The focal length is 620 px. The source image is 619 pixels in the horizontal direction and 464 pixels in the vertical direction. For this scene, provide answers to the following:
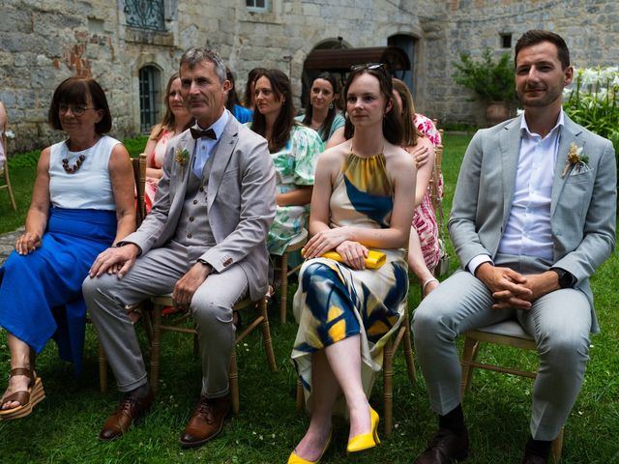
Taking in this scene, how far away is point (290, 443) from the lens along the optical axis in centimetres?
276

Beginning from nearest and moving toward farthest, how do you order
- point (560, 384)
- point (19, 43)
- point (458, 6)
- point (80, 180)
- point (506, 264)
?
point (560, 384) → point (506, 264) → point (80, 180) → point (19, 43) → point (458, 6)

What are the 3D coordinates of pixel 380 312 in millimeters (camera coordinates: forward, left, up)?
(2738, -313, -355)

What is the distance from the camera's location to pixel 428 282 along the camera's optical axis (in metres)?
3.42

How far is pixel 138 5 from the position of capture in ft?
37.7

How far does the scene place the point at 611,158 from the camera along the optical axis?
8.79ft

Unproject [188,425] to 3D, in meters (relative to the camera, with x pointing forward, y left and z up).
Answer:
(2.81, 0.55, -0.88)

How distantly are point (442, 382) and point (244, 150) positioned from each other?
144 centimetres

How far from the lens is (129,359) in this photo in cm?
294

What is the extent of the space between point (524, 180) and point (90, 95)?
7.13ft

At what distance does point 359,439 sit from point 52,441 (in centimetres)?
141

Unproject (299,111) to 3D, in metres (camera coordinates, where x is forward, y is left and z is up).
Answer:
(14.59, 0.24, 2.82)

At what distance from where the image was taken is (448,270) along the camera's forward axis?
15.9ft

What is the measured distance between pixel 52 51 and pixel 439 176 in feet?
24.9

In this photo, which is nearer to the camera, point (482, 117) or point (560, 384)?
point (560, 384)

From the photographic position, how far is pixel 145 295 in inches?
117

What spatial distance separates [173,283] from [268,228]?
1.76ft

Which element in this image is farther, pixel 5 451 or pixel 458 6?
pixel 458 6

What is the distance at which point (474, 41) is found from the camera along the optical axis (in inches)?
666

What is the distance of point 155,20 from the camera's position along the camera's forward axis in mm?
11844

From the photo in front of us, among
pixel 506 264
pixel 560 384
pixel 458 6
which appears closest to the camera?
pixel 560 384

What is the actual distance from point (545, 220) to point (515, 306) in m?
0.43

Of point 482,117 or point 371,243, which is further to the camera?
point 482,117
